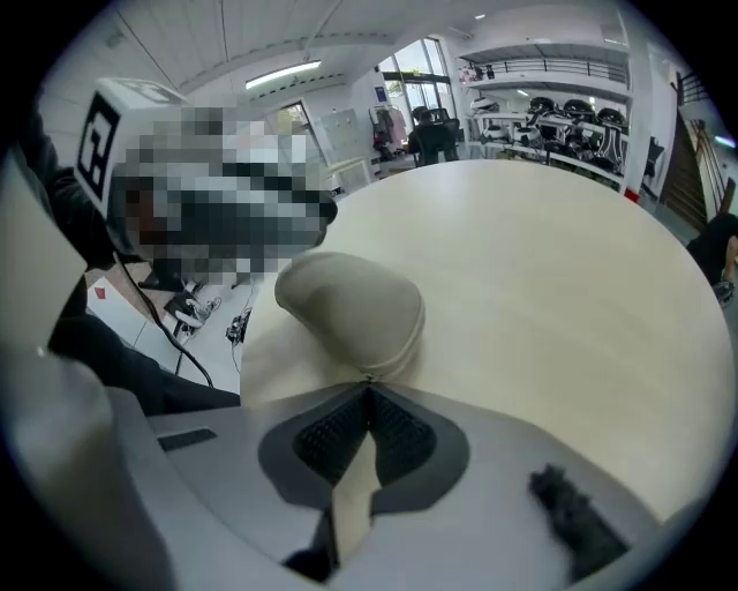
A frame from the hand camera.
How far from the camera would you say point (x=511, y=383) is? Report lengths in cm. 9.3
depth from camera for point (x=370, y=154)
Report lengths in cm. 391.8
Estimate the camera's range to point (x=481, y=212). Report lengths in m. 0.246
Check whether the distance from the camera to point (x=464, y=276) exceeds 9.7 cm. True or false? true
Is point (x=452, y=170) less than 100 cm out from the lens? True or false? true
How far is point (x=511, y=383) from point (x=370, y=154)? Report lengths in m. 5.482
